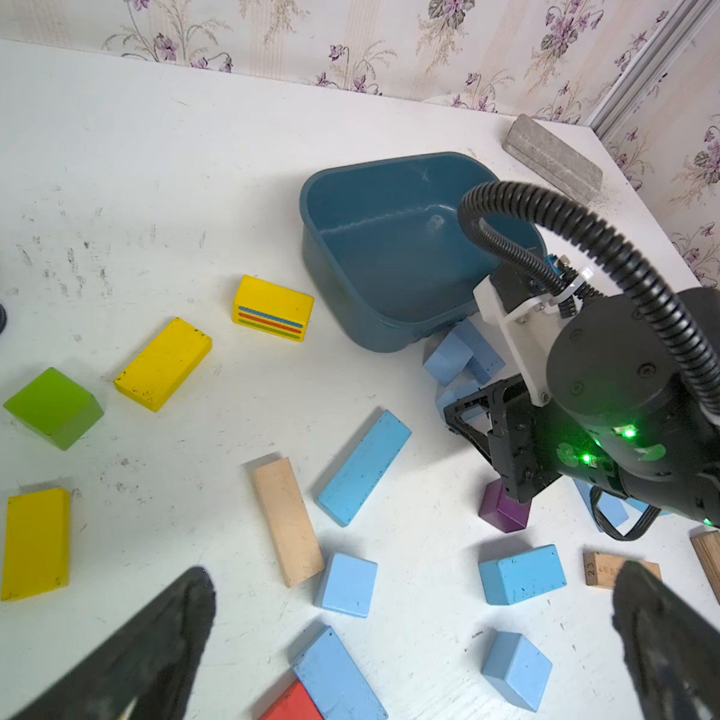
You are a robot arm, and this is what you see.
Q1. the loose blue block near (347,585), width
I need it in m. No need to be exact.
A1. About 0.03 metres.

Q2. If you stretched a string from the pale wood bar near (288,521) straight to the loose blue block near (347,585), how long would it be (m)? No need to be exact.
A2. About 0.05 metres.

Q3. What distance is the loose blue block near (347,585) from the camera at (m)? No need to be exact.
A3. About 0.26 metres.

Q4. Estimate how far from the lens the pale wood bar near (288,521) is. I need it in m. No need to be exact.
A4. About 0.27 metres.

